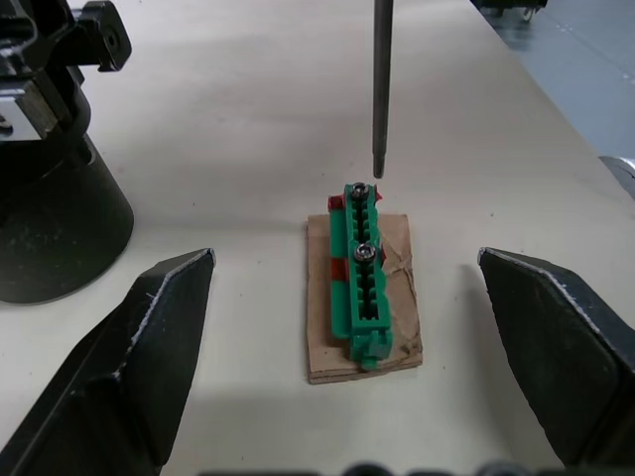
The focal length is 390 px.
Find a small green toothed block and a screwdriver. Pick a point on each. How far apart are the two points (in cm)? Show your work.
Small green toothed block: pixel (360, 311), depth ≈ 8.9 cm
Screwdriver: pixel (380, 19), depth ≈ 7.1 cm
Gap across the image ≈ 5.7 cm
Depth gap = 8.9 − 7.1 = 1.8 cm
Distance = √(gap across the image² + depth gap²) = √(5.7² + 1.8²) = 6.0 cm
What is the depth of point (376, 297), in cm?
8.9
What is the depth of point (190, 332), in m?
0.08
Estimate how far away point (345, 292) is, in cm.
9.5
